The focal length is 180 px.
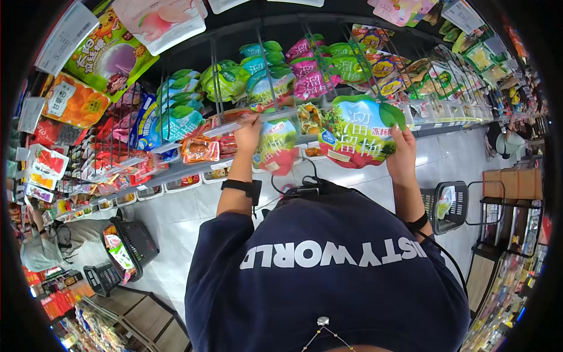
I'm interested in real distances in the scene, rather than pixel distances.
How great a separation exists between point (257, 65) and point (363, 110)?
349mm

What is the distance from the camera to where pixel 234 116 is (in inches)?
28.34

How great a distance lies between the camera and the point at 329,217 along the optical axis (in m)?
0.233

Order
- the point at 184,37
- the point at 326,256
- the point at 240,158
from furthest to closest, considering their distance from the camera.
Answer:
the point at 240,158, the point at 184,37, the point at 326,256

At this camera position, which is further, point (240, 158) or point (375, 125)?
point (240, 158)

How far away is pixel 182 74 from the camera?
1.466ft

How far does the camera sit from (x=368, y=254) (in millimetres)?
182

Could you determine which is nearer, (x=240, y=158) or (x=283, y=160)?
(x=240, y=158)

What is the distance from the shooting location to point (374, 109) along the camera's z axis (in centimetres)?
25.8

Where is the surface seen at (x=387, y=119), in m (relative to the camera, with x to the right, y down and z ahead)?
(0.182, -0.099, 0.262)

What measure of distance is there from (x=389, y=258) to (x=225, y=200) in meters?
0.333

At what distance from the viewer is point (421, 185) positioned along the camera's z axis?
5.005 feet

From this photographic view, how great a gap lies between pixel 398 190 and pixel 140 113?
727 millimetres

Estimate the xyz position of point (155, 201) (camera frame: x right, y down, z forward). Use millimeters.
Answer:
(-1244, 251, 1443)

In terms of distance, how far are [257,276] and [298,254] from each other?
54 millimetres

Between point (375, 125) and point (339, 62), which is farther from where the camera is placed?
point (339, 62)

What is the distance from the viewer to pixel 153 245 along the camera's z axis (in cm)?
134.7

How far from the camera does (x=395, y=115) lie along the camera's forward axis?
0.249 meters

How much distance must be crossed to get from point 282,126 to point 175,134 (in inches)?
13.39

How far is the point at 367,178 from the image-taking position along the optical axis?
5.241 ft

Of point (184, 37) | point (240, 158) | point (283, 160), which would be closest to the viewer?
point (184, 37)

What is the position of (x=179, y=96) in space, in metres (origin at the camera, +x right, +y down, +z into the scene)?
(-0.313, -0.243, 0.446)

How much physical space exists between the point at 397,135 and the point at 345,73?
364mm
